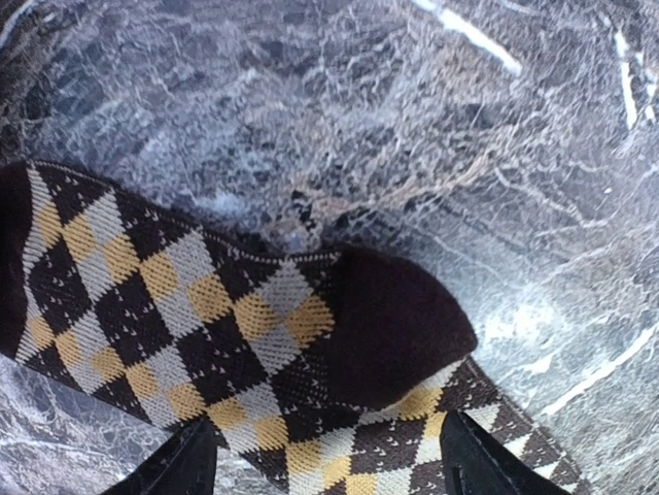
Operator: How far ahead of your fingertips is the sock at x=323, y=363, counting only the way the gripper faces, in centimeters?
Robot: 1.6 centimeters
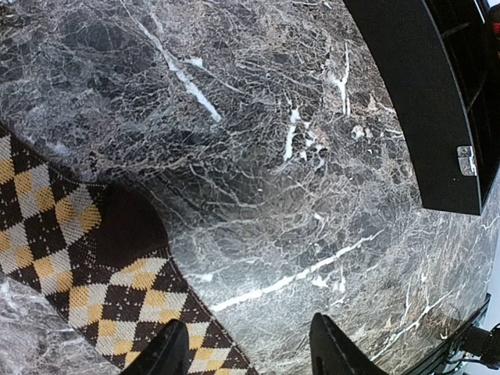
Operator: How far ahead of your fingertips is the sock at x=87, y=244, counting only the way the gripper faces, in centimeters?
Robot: 4.6 centimeters
